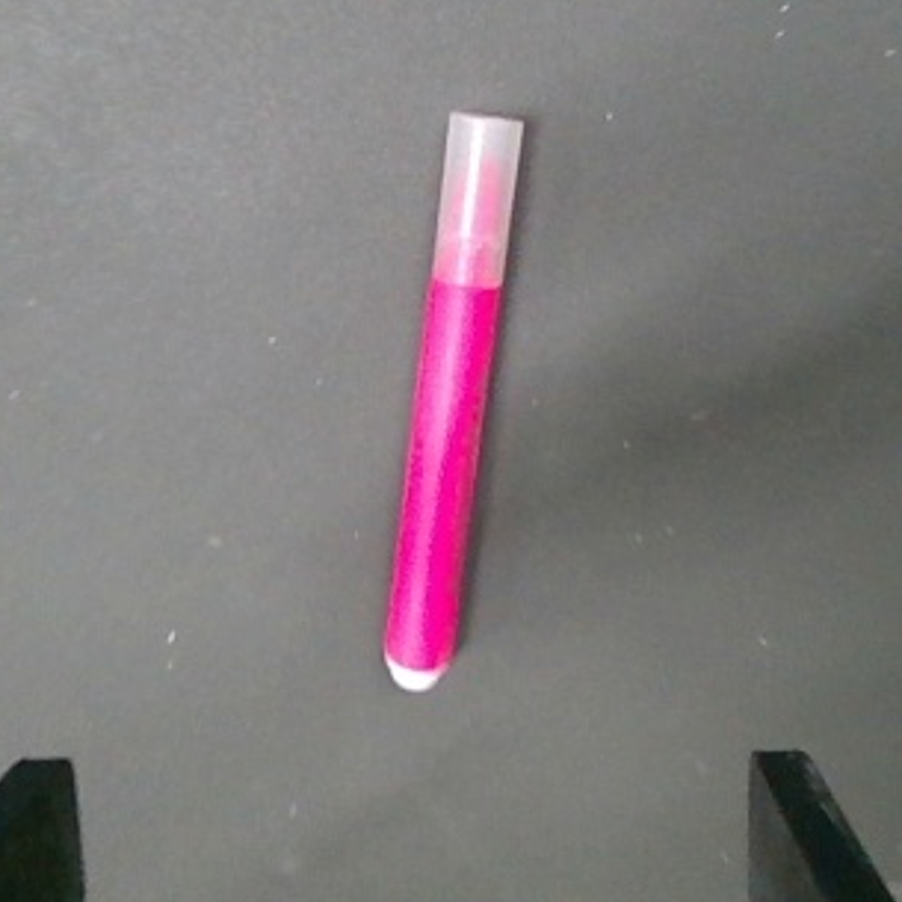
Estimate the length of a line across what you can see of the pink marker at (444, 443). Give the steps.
Actual size ≈ 13.3 cm
Edges: (413, 691), (487, 116)
Size in the image = √((487 − 413)² + (691 − 116)²) = 580 px
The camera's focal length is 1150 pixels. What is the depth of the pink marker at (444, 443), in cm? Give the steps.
Distance from the camera = focal length × actual size ÷ size in the image = 1150 × 13.3 ÷ 580 = 26.4 cm
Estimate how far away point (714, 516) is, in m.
0.273
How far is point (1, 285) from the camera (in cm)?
25.5
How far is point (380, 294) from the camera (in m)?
0.257
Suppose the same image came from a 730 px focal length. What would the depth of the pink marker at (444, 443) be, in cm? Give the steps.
Distance from the camera = focal length × actual size ÷ size in the image = 730 × 13.3 ÷ 580 = 16.7 cm
